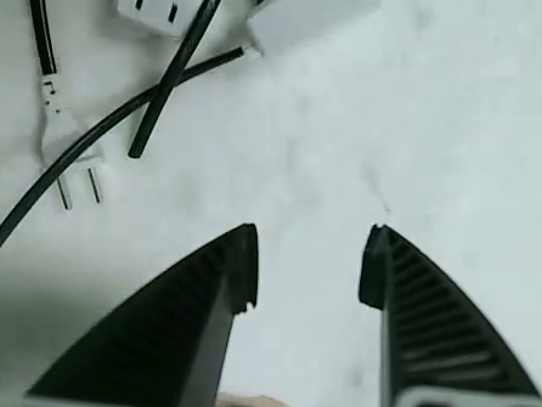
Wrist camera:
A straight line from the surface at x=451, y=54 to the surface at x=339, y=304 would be 116 mm long.
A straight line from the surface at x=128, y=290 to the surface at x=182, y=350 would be 155 mm long.
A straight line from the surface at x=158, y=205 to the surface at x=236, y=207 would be 32 mm long.
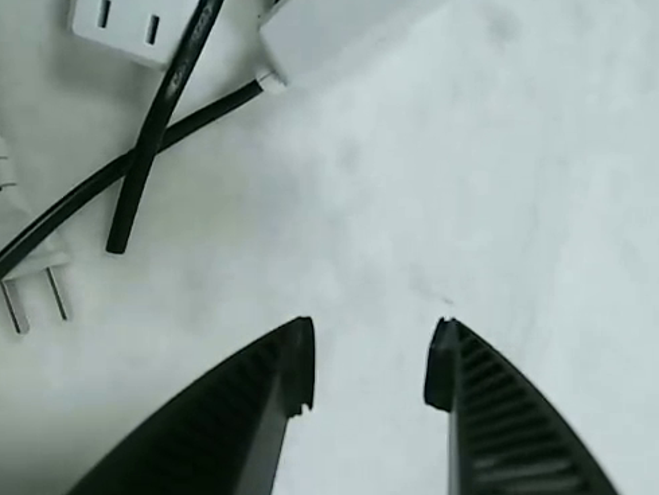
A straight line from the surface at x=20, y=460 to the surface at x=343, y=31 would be 152 mm long.
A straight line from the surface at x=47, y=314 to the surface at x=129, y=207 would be 42 mm long.
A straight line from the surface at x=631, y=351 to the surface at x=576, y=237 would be 41 mm long.
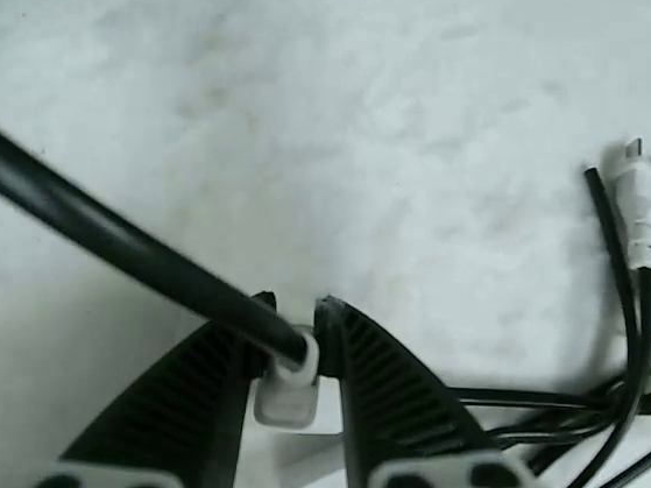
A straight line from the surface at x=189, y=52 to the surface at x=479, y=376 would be 124 mm long.
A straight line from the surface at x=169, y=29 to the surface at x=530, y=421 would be 151 mm long.
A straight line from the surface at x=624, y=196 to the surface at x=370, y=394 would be 110 mm long.
